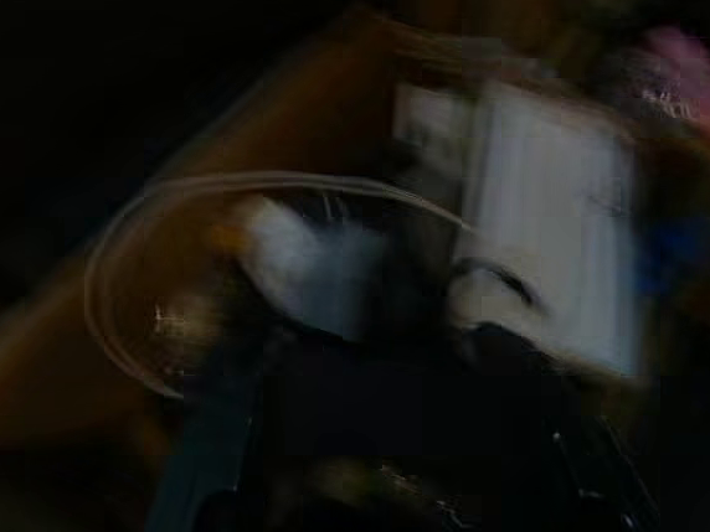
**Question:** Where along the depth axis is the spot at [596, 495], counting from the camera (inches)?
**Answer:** Its depth is about 2.6 in.

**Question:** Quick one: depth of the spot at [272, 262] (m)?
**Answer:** 0.360 m.

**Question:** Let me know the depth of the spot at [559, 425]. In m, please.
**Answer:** About 0.077 m from the camera.

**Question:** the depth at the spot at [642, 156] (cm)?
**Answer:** Close to 35.3 cm.

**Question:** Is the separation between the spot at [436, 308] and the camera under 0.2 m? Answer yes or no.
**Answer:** no

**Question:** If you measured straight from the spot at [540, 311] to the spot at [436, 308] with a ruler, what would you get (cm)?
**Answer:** My estimate is 5.9 cm.

